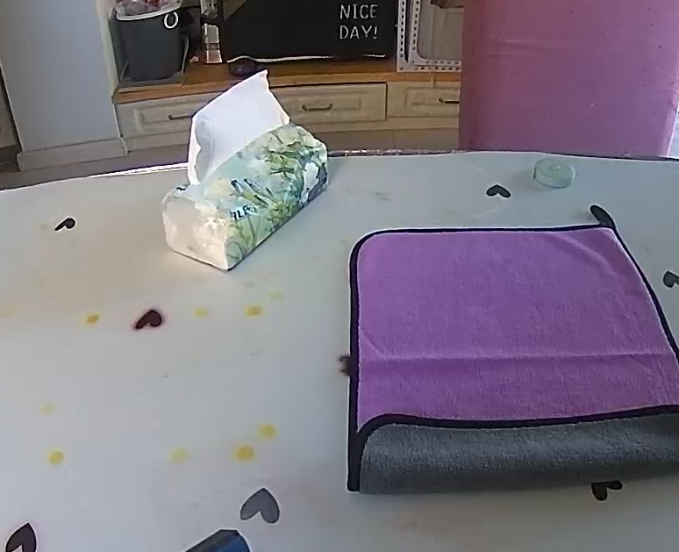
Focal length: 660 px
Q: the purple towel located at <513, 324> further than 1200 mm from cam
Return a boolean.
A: False
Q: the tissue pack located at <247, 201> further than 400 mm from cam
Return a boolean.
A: True
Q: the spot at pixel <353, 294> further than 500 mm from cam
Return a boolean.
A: True
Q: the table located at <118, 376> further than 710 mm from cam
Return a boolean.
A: False
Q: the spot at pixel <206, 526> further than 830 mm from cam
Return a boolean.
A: False
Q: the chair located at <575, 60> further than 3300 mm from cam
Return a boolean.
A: False
